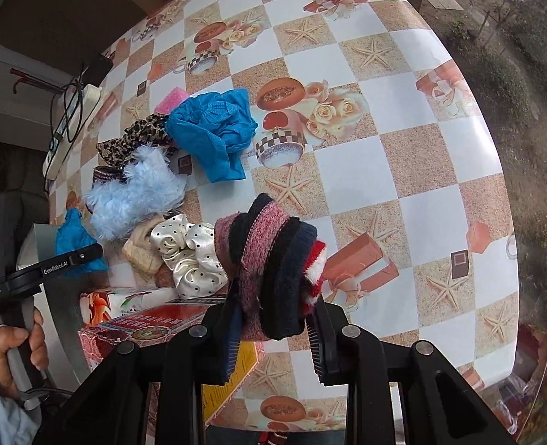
Prompt: what is distance of the point at <115, 78> to the camera
A rough figure will do. Reply in plain English.
Response: The camera is 0.33m from the point at <115, 78>.

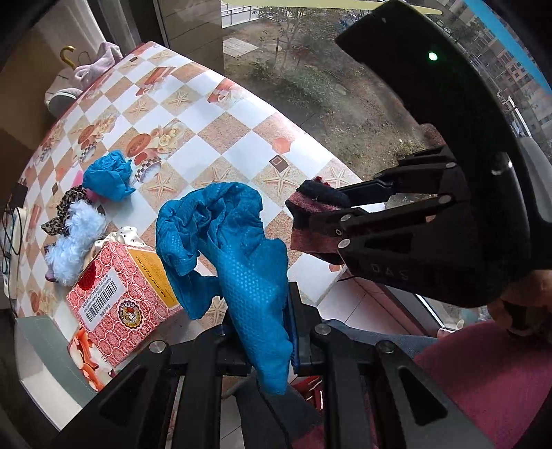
Prompt: what is distance of the point at <110, 262> to the camera
A rough figure will do. Reply in plain English.
Response: The camera is 0.13m from the point at <110, 262>.

